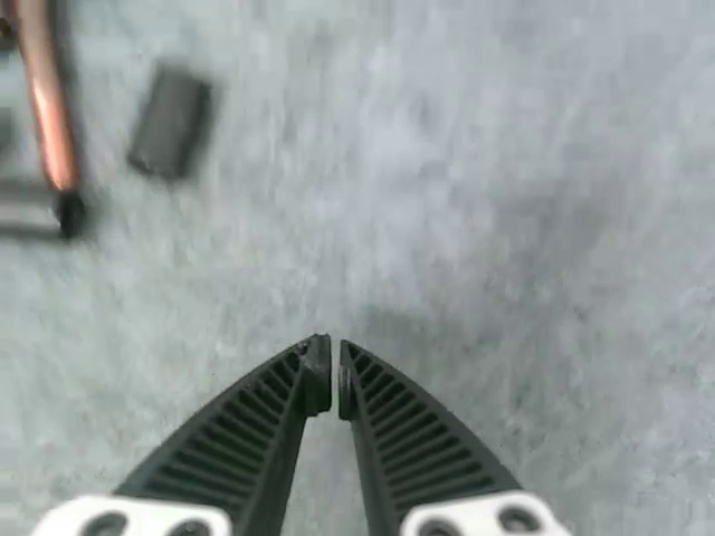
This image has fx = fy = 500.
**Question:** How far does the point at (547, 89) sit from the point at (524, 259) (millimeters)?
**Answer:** 67 millimeters or so.

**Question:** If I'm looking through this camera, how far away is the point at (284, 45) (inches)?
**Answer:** Looks like 7.1 inches.

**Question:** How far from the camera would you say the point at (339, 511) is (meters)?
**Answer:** About 0.152 meters.

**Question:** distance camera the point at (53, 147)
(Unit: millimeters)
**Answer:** 155 millimeters.

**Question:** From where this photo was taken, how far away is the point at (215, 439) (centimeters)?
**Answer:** 9.3 centimeters, roughly.

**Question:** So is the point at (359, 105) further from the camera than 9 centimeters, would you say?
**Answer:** Yes.

